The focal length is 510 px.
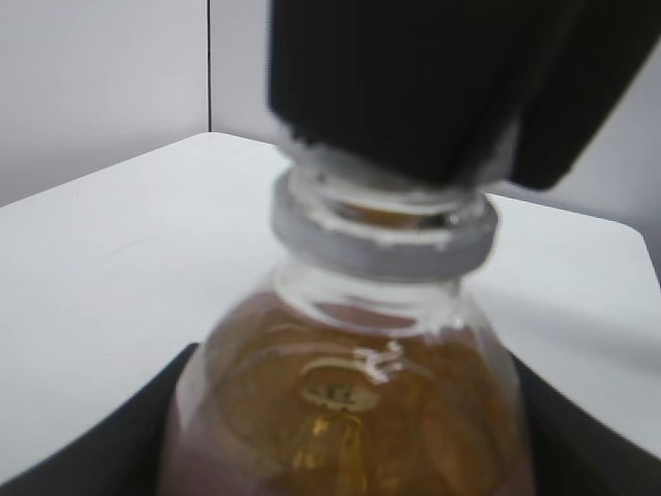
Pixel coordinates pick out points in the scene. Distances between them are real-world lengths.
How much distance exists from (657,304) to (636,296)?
16 mm

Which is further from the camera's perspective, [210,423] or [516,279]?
[516,279]

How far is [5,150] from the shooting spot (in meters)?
0.515

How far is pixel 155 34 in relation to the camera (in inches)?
24.89

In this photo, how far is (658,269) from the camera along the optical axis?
24.12 inches

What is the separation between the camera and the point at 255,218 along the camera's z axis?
0.491m

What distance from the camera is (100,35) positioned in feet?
1.870

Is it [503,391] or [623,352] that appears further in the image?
[623,352]

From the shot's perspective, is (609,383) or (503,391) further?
(609,383)

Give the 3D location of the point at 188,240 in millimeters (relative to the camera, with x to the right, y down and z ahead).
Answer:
(-123, 8, 440)

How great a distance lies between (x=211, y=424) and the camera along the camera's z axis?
0.116 metres

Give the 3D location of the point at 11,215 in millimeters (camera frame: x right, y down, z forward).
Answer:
(-275, -13, 443)

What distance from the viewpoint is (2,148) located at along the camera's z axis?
511 millimetres

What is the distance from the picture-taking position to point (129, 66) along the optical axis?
61.5cm

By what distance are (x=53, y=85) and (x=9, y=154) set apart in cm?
8.5

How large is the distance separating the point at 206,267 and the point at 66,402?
0.156 meters

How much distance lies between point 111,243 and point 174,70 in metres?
0.339
